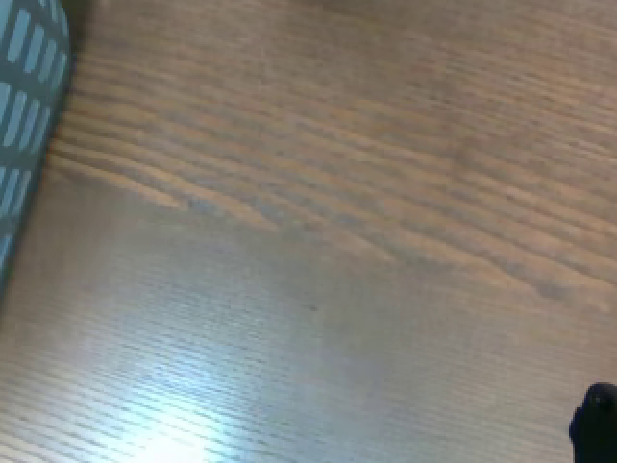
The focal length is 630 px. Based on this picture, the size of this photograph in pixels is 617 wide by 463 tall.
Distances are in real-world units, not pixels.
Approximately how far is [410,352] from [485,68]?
18.3 centimetres

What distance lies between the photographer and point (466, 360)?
1.297 feet

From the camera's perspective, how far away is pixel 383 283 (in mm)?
393

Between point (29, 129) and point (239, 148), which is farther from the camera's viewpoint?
point (239, 148)

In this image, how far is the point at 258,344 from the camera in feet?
1.278

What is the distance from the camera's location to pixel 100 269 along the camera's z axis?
0.385 meters

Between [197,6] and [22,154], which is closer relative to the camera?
[22,154]

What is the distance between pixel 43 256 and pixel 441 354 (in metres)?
0.255

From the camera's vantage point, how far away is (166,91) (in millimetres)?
385

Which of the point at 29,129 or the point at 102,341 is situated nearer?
the point at 29,129

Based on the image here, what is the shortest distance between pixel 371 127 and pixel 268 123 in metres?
0.065

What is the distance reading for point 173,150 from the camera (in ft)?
1.266

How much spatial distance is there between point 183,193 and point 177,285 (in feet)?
0.189

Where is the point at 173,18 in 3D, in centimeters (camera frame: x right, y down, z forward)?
(-8.6, -13.6, 38.5)

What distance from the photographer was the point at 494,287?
39.6cm

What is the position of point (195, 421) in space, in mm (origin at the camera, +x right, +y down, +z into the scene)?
(-71, 118, 388)

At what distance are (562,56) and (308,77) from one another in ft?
0.523

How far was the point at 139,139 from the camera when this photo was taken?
15.15 inches

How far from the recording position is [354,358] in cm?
39.2

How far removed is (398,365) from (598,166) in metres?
0.175

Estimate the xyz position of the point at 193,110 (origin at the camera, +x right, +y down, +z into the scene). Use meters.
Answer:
(-0.073, -0.076, 0.386)
